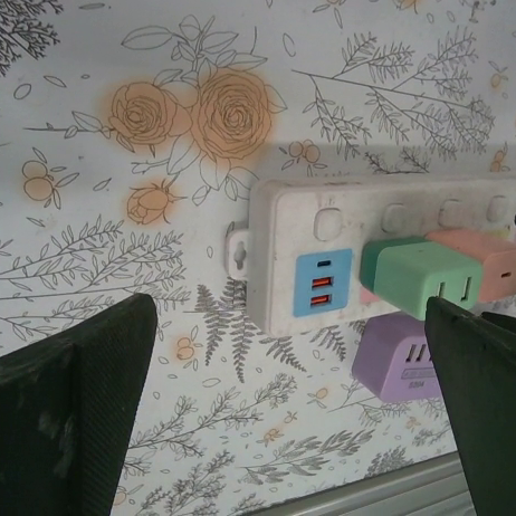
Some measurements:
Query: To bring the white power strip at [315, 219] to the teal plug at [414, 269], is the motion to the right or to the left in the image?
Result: Right.
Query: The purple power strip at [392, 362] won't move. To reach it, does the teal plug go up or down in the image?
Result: Down.
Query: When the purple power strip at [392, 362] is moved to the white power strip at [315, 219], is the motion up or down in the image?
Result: Up.
